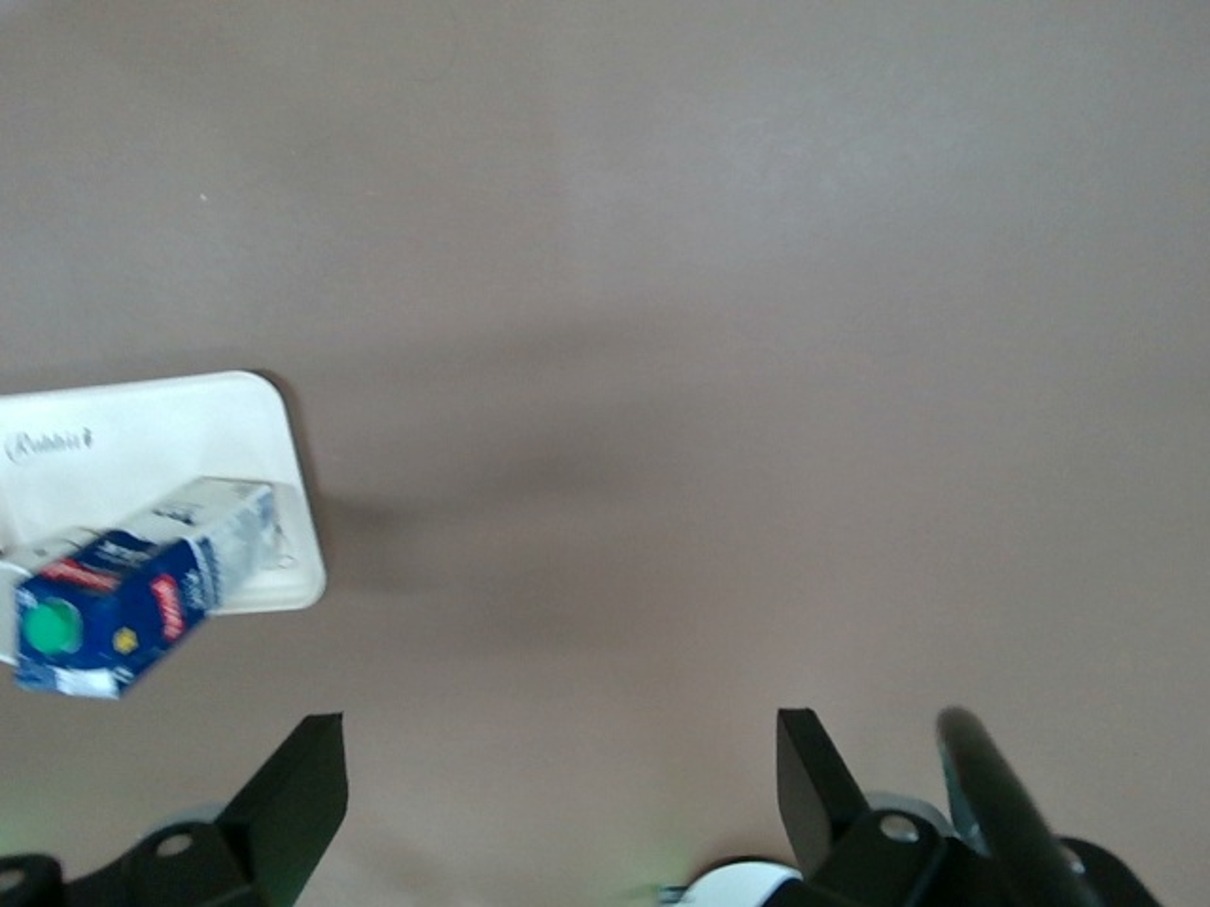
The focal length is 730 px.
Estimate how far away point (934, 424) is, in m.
0.576
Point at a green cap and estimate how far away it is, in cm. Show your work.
Pixel: (51, 628)
Edge pixels: (23, 627), (82, 627)
Apparent size = 82 − 23 = 59 px
Physical size ≈ 3.7 cm
Distance from the camera = focal length × physical size / apparent size = 730 × 3.7 / 59 = 45.8 cm
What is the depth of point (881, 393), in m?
0.573
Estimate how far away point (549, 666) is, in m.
0.672
